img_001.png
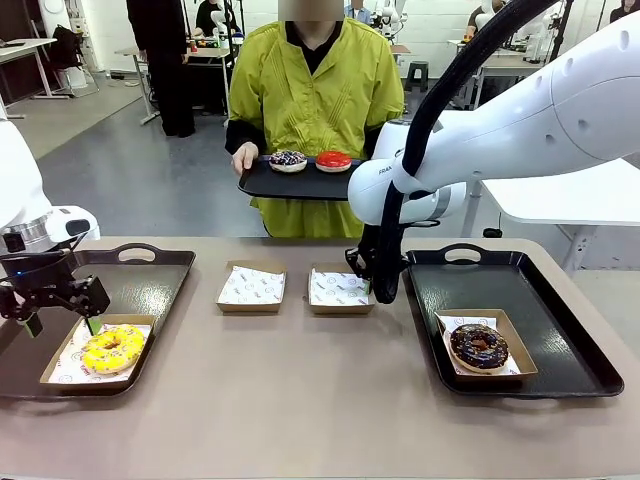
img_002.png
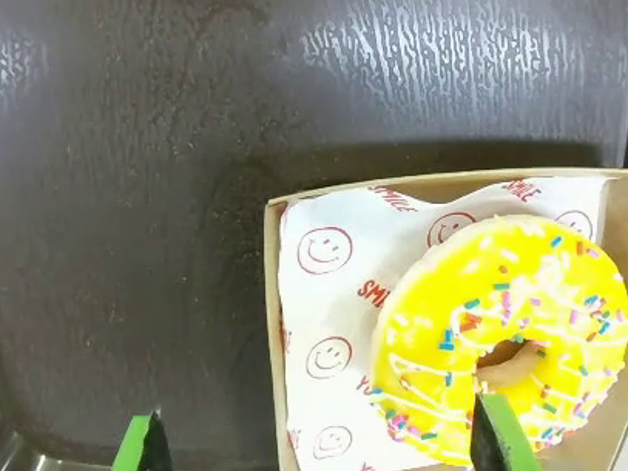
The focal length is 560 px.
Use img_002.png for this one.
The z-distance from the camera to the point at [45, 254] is 18.9 cm.
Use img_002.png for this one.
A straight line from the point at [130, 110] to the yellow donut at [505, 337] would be 13.9 cm long.
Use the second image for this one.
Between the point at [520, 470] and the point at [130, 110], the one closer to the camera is the point at [520, 470].
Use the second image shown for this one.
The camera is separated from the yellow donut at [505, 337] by 16.6 cm.
